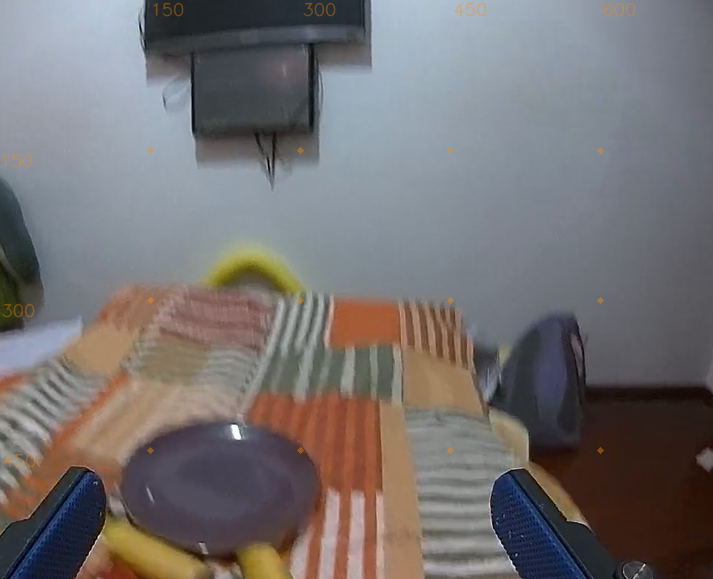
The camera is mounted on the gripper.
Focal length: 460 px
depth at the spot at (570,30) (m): 1.34
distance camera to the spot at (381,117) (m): 1.44
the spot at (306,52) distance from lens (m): 1.31
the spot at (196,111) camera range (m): 1.34
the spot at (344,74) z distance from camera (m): 1.40
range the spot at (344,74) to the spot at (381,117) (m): 0.18
